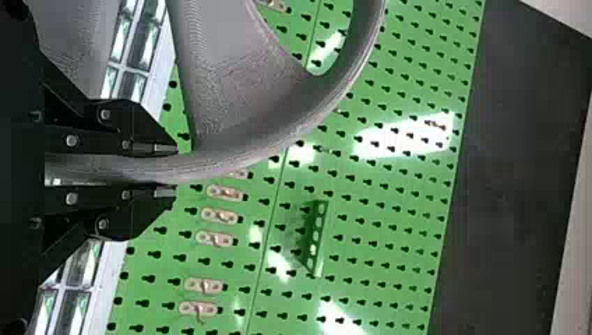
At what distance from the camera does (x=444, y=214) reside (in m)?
0.837

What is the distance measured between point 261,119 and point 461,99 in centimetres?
87.5

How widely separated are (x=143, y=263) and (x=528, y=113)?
1.241 metres

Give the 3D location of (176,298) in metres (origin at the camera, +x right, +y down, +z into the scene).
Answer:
(-0.251, 0.265, 0.623)

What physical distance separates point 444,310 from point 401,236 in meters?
0.320

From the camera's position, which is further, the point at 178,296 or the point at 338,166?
the point at 338,166

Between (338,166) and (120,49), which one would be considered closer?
(120,49)

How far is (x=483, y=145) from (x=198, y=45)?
1.049m

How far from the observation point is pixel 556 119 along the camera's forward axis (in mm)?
1063

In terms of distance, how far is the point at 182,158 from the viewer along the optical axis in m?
0.136

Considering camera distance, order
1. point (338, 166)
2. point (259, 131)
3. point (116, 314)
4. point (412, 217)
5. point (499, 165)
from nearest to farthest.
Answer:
point (259, 131), point (116, 314), point (338, 166), point (412, 217), point (499, 165)

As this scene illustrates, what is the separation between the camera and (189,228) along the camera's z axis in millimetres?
631

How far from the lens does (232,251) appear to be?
2.163 feet

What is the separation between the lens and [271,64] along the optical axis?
0.536 feet

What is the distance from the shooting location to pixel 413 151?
80.8 centimetres

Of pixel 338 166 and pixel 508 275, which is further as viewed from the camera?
pixel 508 275

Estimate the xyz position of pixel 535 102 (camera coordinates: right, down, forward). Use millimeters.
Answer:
(824, -235, 1033)

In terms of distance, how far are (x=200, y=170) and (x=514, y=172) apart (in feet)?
3.834

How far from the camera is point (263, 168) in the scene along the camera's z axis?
683mm

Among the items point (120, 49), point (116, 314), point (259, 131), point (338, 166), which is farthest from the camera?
point (338, 166)

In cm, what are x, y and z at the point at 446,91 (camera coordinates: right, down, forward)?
(41.8, -22.3, 84.4)

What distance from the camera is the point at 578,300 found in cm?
113.7

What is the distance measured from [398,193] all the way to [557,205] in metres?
0.727
